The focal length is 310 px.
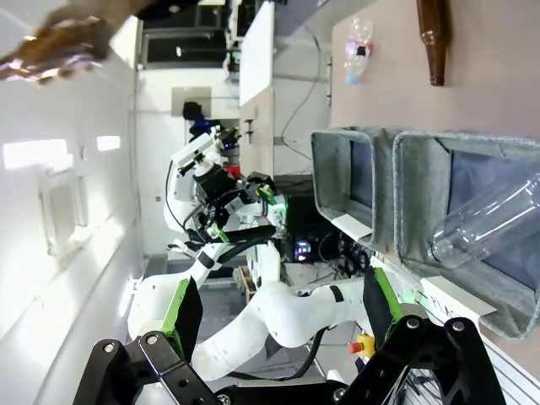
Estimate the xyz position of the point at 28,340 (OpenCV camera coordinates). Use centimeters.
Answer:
(-180.6, 99.1, 162.5)

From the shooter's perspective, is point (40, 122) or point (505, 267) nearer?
point (505, 267)

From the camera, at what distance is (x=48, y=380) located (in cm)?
170.0

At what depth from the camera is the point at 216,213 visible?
20.28 inches

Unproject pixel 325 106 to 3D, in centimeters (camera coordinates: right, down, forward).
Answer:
(35.1, -64.4, 187.8)

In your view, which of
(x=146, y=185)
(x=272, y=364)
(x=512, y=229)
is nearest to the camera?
(x=512, y=229)

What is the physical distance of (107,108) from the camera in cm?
366.2

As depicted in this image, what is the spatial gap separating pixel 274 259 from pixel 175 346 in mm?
1852

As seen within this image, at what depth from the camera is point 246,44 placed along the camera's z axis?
2.173 meters

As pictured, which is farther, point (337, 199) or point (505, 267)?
point (337, 199)

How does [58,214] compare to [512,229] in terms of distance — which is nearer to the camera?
[512,229]

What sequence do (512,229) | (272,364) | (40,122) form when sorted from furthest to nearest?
(272,364)
(40,122)
(512,229)

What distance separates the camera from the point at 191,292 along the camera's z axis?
0.131 m

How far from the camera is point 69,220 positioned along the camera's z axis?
2.570m

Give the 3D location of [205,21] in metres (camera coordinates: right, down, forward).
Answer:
(-1.147, -3.298, 4.693)

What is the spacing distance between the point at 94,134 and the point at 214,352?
3454 mm

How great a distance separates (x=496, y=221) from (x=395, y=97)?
35.0cm

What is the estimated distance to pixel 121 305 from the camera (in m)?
3.552

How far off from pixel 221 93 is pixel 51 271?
4042 millimetres

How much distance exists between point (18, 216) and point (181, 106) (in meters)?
3.702

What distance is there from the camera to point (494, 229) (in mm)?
362

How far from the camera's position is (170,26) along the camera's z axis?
4588 mm

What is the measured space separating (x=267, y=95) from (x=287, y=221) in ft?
2.544
